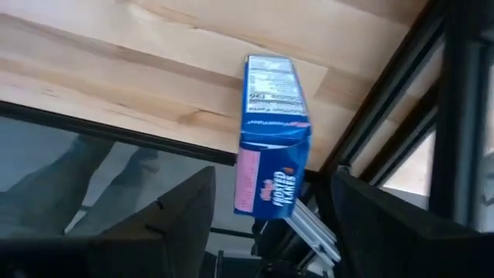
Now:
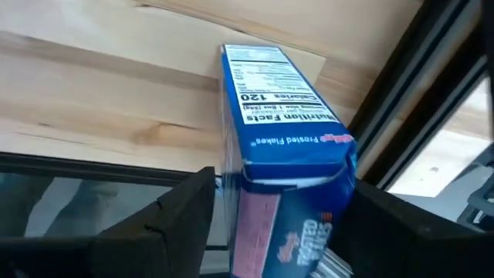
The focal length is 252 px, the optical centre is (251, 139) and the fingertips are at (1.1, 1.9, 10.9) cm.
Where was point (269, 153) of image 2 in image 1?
[256, 128]
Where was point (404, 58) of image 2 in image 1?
[394, 71]
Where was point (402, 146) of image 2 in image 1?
[396, 145]
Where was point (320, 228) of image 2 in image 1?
[287, 179]
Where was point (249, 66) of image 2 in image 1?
[261, 74]
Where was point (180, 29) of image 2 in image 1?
[219, 44]
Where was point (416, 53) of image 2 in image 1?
[403, 65]
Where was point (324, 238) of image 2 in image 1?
[291, 187]
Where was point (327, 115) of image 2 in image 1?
[302, 111]
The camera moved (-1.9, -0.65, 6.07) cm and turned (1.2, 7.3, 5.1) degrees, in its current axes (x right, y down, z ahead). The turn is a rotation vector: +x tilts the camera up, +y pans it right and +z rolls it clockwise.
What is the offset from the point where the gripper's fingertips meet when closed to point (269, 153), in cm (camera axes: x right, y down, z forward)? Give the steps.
In image 1: (256, 128)
Lens distortion: small
Corrected for the turn = (256, 128) rotated by (-1.2, -7.3, -5.1) degrees = (223, 134)
Disparity in x = 223 - 269 = -46 px
Pixels from centre = 223 - 251 = -28 px
Depth = (focal length * move right - pixels from centre * move ahead) / disparity = (252 * (-1.9) - (-28) * 6.07) / (-46) = (-478.8 - (-169.96)) / (-46) = -308.84 / (-46) = 6.7 cm
Right of the camera = (x - centre x) * depth / focal length = (269 - 251) * 6.7 / 252 = 0.5 cm
Down from the camera = (y - centre y) * depth / focal length = (153 - 139) * 6.7 / 252 = 0.4 cm
Offset = (right, down, depth) - fingertips = (0.5, 0.4, 6.7) - (1.1, 1.9, 10.9) = (-0.6, -1.5, -4.2) cm
Between the fingers? no
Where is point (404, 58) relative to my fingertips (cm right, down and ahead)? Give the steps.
In image 1: (394, 71)
Lens distortion: small
Corrected for the turn = (394, 71) rotated by (-1.2, -7.3, -5.1) degrees = (348, 70)
Disparity in x = 348 - 404 = -56 px
Pixels from centre = 348 - 251 = 97 px
Depth = (focal length * move right - pixels from centre * move ahead) / disparity = (252 * (-1.9) - 97 * 6.07) / (-56) = (-478.8 - 588.79) / (-56) = -1067.59 / (-56) = 19.1 cm
Right of the camera = (x - centre x) * depth / focal length = (404 - 251) * 19.1 / 252 = 11.6 cm
Down from the camera = (y - centre y) * depth / focal length = (58 - 139) * 19.1 / 252 = -6.1 cm
Offset = (right, down, depth) - fingertips = (11.6, -6.1, 19.1) - (1.1, 1.9, 10.9) = (10.5, -8.0, 8.2) cm
Between the fingers? no
